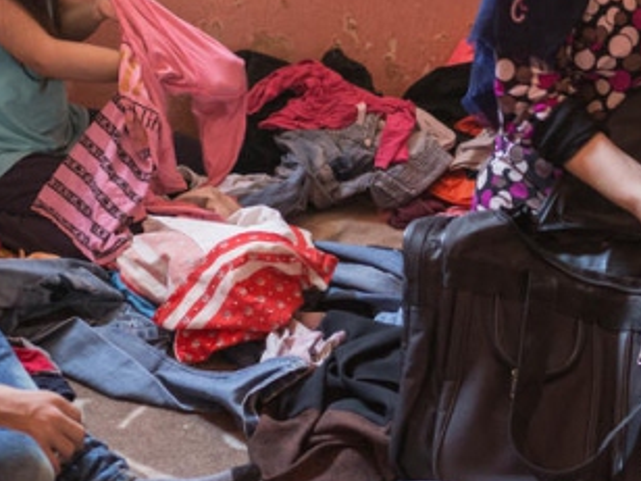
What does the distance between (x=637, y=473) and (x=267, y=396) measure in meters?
0.72

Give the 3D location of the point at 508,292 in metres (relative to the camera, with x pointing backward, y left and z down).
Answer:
(-2.50, -0.32, 0.09)

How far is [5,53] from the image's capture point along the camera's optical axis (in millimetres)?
3276

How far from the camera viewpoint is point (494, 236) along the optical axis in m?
2.51

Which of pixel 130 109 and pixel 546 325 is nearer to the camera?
pixel 546 325

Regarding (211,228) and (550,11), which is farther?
(211,228)

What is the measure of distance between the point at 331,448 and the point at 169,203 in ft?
3.12

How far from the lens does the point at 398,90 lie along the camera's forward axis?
4.07 meters

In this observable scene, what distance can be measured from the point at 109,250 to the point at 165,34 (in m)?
0.53

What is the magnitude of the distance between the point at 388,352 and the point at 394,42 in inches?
55.7

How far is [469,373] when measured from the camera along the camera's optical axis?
8.20 ft

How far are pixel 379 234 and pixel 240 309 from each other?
0.63m

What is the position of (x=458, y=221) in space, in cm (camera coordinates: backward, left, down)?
(-253, -24, -3)

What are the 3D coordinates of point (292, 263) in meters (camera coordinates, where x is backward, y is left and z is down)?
(-3.04, 0.06, 0.05)

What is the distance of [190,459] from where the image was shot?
2.67 m

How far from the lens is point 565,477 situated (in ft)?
7.92

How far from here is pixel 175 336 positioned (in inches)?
116

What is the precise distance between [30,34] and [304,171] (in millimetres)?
719

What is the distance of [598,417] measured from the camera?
8.08ft

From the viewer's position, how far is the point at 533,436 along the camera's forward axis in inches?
97.2

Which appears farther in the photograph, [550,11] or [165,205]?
[165,205]
